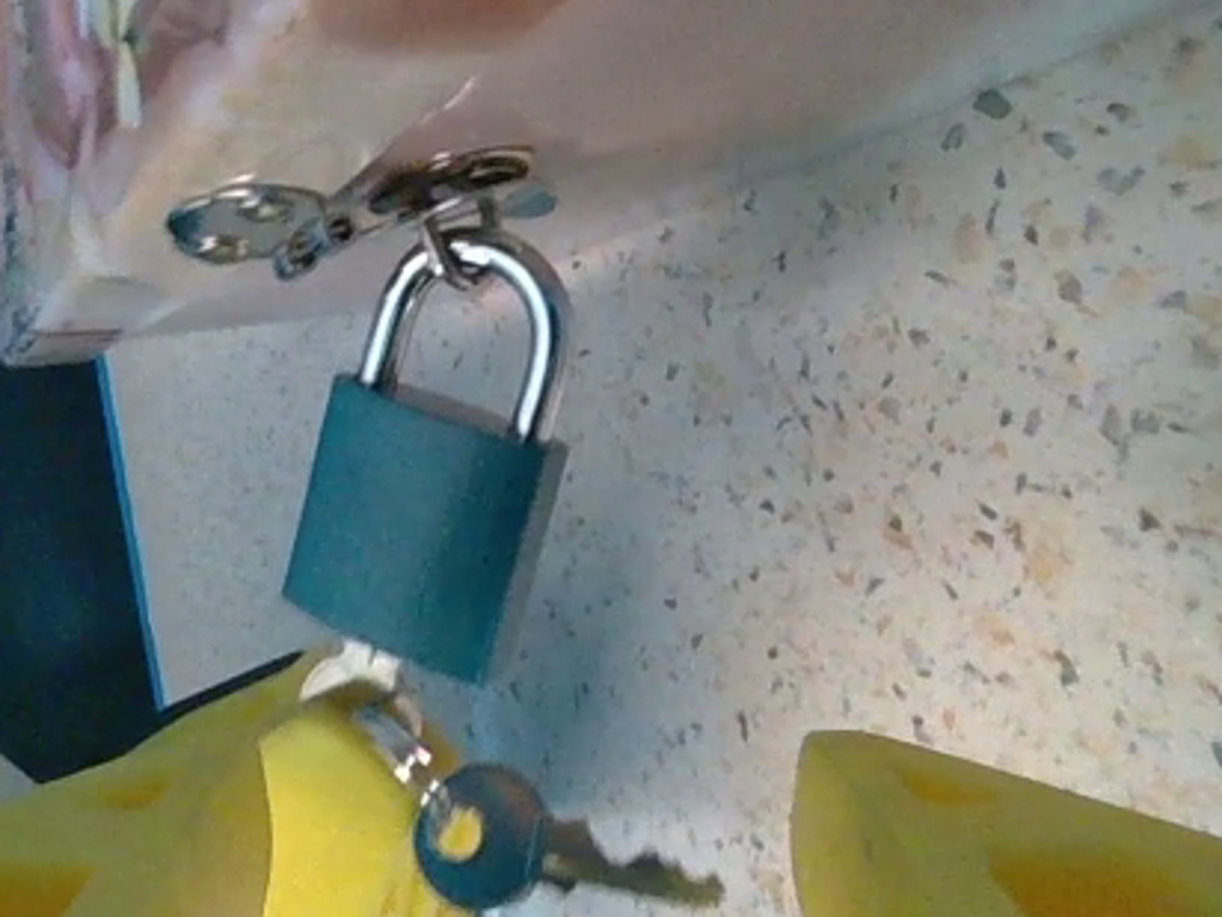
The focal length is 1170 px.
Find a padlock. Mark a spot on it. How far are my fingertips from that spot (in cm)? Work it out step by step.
Where the fingertips would meet: at (528, 793), depth: about 9.3 cm
Padlock: at (431, 491), depth: about 11.1 cm
Forward = object depth - fingertip depth = 11.1 - 9.3 = 1.8 cm
Right of the fingertips: about -0.9 cm
Down from the fingertips: about -2.2 cm
Total distance = sqrt(forward^2 + right^2 + down^2) = sqrt(1.8^2 + (-0.9)^2 + (-2.2)^2) = 3.0 cm
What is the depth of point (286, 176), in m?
0.091
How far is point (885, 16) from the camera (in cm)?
8.5
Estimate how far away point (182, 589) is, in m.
0.500
